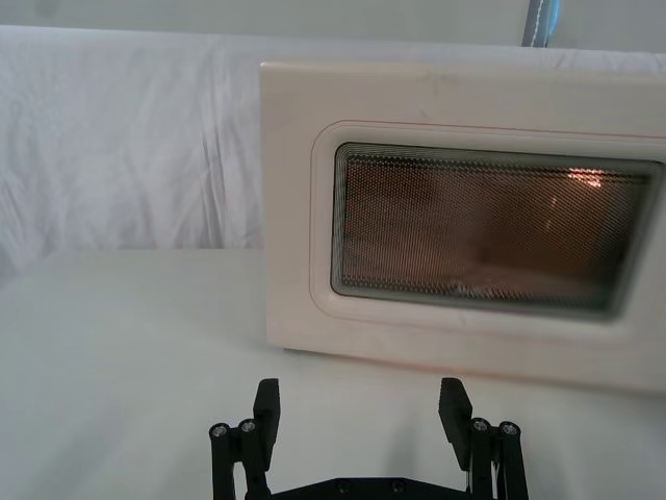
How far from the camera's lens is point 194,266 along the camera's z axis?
591 mm

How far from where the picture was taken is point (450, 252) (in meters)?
0.355

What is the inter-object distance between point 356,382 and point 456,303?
0.116 meters

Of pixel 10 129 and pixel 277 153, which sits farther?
pixel 10 129

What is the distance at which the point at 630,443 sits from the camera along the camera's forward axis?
31.5cm

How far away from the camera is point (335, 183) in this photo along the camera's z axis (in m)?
0.329

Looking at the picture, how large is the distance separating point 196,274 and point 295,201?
0.293 m

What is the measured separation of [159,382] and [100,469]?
0.089 meters

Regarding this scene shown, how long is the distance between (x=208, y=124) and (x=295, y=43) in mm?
179

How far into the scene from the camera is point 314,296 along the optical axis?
1.214 feet

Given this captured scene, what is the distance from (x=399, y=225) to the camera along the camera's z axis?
34.5 centimetres

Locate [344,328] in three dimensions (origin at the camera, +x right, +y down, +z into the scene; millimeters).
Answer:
(8, 72, 386)

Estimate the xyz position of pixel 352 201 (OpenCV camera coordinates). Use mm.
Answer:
(13, -40, 337)

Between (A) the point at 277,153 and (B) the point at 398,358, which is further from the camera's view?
(B) the point at 398,358

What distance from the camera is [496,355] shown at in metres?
0.397

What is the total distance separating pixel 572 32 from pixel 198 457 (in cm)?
102.6

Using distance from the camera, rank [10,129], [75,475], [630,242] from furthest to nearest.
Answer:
1. [10,129]
2. [630,242]
3. [75,475]

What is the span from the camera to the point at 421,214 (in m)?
0.341

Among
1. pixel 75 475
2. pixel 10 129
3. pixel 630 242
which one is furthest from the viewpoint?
pixel 10 129

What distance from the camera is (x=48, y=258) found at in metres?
0.599

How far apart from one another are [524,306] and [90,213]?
65.6 cm

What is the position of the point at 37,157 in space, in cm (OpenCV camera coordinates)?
(-46.4, -14.5, 63.6)

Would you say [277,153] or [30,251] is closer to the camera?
[277,153]
